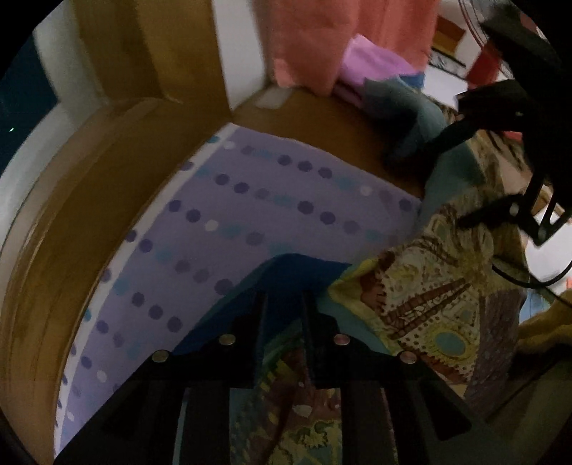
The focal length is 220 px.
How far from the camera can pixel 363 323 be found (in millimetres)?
130

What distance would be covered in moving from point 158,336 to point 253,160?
6.93 inches

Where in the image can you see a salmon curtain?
[321,39]

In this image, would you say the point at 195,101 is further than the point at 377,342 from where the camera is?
Yes

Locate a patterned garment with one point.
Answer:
(422, 307)

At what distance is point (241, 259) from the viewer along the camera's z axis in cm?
15.9

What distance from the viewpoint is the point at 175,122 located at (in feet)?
0.551

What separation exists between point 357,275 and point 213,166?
6.43 inches

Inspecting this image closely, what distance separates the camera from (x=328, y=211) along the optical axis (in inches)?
6.93

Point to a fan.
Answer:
[479, 21]

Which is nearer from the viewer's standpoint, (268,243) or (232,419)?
(232,419)

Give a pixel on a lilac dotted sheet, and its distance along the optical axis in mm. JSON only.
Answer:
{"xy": [250, 200], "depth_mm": 181}

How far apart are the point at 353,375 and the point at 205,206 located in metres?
0.167

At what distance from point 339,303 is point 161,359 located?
108 millimetres

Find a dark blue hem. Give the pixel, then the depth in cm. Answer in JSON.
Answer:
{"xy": [293, 271], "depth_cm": 14.8}

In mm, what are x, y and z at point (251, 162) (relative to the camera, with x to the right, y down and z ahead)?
(-31, -78, 201)

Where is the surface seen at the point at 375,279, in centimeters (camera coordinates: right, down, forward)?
(6.1, 2.4, 13.6)

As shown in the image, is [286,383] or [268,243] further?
[268,243]

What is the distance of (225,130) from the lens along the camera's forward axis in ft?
0.727

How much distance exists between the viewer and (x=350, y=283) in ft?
0.450

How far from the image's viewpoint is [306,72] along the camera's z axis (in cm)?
24.7

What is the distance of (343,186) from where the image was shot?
18.6 cm
